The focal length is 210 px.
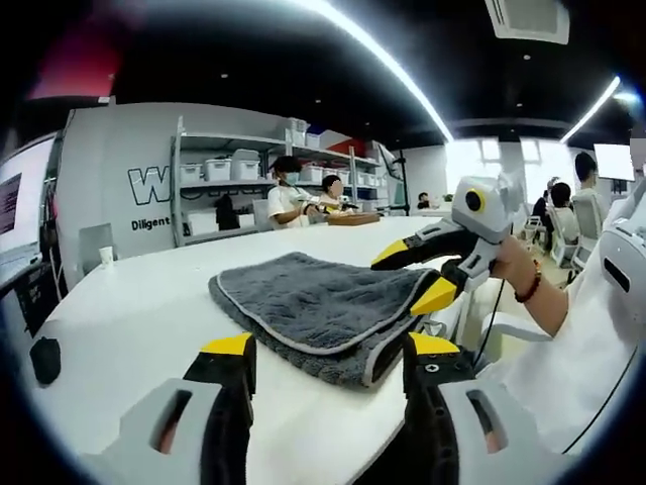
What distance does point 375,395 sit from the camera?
133 mm

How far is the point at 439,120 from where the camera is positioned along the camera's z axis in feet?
10.765

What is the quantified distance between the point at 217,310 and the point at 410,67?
3.453 meters

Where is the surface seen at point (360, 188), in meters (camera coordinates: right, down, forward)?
(0.715, -1.126, 4.371)

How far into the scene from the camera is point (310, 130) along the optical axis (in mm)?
3817

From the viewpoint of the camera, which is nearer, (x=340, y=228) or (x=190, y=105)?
(x=340, y=228)

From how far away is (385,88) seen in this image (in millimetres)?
2716

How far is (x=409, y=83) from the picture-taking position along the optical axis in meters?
2.106

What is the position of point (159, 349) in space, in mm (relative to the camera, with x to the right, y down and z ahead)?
(-198, 127, 172)

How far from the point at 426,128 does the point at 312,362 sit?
558.4 centimetres

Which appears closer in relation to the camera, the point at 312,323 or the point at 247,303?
the point at 312,323

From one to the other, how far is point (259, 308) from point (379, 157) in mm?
5114

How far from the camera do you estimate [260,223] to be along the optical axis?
2.010 m

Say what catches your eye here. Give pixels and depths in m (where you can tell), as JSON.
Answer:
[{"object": "white table", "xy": [131, 314]}, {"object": "folded grey towel", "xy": [307, 303], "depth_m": 0.255}, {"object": "paper cup", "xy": [105, 256]}]

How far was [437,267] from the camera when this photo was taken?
426 millimetres

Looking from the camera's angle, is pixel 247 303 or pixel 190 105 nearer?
pixel 247 303

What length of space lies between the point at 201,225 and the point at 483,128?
6.224 metres

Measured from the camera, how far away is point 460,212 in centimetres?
22.3
